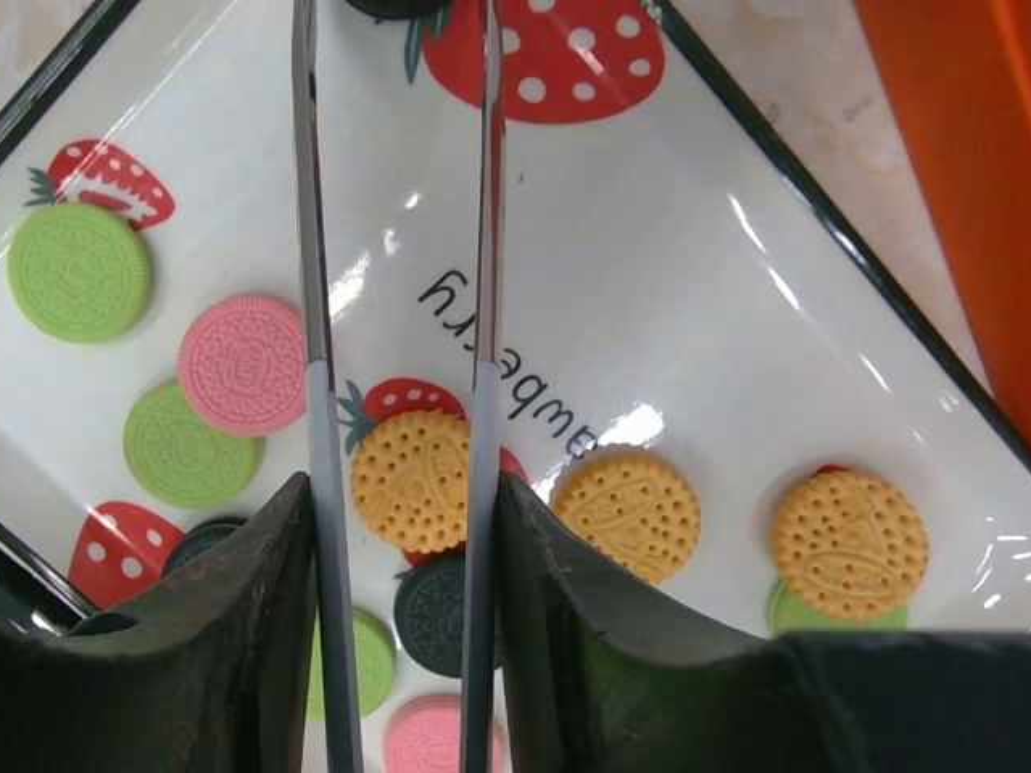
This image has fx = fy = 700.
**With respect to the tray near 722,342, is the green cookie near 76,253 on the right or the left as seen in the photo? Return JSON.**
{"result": "left"}

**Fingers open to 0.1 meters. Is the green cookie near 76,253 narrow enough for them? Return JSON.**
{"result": true}

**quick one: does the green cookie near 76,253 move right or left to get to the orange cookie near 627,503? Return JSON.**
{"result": "right"}

